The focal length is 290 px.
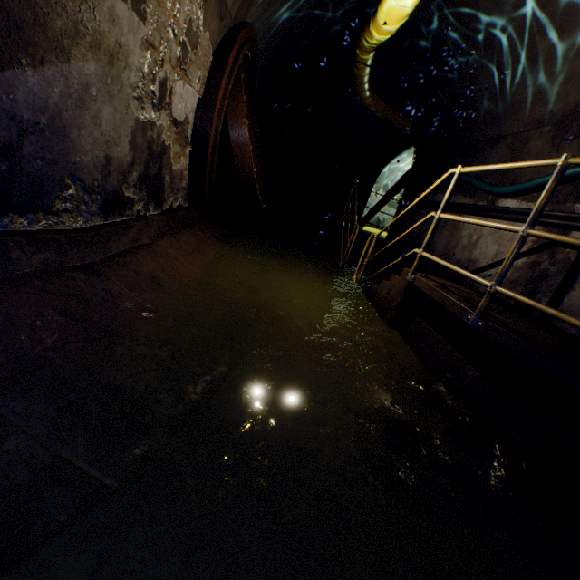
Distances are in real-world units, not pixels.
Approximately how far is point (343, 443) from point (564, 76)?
4.97 m

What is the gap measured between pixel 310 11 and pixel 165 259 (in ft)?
17.6

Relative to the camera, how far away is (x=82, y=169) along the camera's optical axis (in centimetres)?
204

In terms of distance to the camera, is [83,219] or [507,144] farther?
[507,144]

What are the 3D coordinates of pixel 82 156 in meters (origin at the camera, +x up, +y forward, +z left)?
(0.93, 2.01, 1.44)

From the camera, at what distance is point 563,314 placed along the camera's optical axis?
73.1 inches

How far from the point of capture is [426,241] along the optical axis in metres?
3.41

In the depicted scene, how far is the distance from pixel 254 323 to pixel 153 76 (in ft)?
8.18

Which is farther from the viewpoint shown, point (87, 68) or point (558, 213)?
point (558, 213)

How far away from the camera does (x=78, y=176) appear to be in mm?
2033

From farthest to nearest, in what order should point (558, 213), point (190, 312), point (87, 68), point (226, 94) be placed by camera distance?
point (226, 94), point (558, 213), point (190, 312), point (87, 68)

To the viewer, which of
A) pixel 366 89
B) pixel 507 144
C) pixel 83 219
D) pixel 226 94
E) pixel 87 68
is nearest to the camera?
pixel 87 68

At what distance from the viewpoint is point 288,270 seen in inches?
228

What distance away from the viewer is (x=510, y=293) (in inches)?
85.1

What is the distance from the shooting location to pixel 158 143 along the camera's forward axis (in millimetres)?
3037

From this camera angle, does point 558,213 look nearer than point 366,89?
Yes

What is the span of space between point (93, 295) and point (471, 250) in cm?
515

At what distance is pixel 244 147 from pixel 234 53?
1134mm

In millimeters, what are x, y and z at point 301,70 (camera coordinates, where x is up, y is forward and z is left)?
(5769, 7613, -297)

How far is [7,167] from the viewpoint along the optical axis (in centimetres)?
165

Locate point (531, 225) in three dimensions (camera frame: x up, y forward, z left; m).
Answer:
(0.47, 2.12, -1.76)

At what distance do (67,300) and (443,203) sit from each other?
362cm

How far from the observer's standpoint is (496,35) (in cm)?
423
